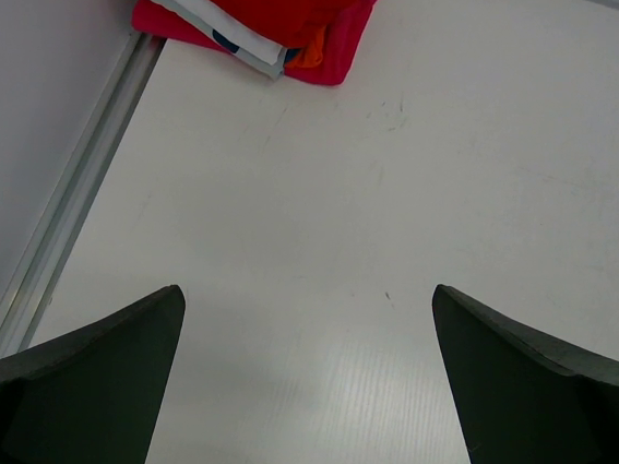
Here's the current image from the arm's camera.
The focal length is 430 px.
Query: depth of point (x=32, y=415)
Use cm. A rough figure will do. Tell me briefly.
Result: 7 centimetres, roughly.
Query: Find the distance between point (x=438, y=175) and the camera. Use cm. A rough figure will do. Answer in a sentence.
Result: It's roughly 44 centimetres from the lens.
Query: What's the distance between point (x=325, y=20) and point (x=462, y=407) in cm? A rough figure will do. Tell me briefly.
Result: Around 39 centimetres, point to point.
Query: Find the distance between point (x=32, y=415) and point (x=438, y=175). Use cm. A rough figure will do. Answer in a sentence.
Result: I'd say 42 centimetres.
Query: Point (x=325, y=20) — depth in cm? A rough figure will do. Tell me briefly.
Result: Around 42 centimetres.
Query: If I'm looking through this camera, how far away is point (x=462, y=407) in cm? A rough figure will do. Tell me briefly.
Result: 12 centimetres.
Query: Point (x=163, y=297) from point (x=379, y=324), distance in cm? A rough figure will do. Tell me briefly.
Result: About 29 centimetres apart.
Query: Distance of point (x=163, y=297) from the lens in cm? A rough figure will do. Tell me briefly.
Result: 13 centimetres, roughly.
